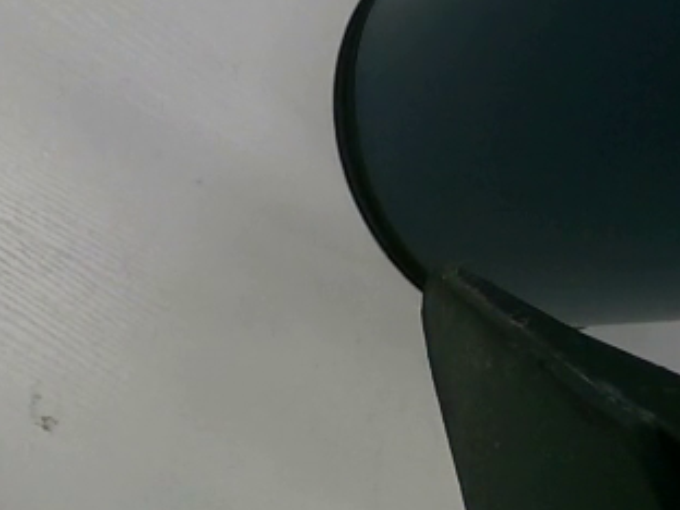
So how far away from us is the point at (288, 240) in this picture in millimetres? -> 417 mm
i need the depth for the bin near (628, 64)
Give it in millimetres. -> 286 mm
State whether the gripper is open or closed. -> Can't tell from this view
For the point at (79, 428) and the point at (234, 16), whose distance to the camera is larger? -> The point at (234, 16)
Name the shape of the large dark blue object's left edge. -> Curved, like an arc
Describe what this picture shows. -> A dark, rounded, bluish object with a black rim sits on a pale grey surface with faint ridges and a small smudge, with a dark gripper finger in the lower right.
